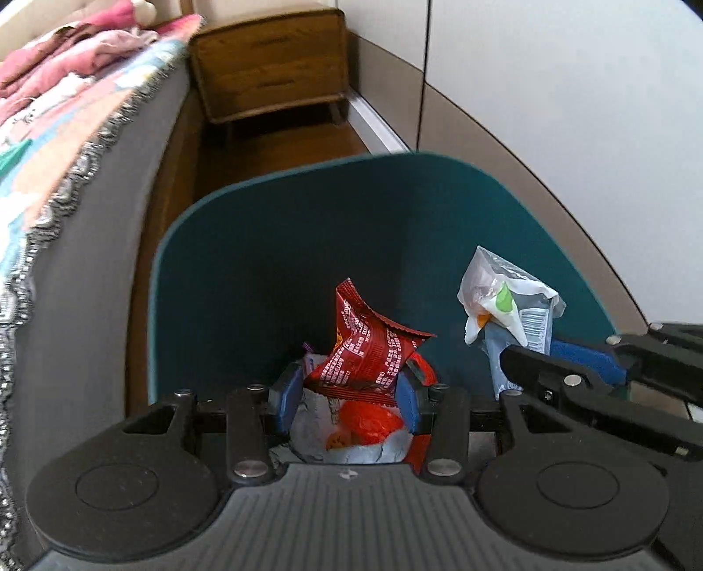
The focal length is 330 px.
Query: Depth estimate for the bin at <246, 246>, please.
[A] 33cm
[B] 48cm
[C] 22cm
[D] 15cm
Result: [C]
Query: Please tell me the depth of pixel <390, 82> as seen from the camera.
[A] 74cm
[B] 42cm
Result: [A]
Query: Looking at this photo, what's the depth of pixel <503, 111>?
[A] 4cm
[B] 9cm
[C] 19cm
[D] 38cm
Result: [D]
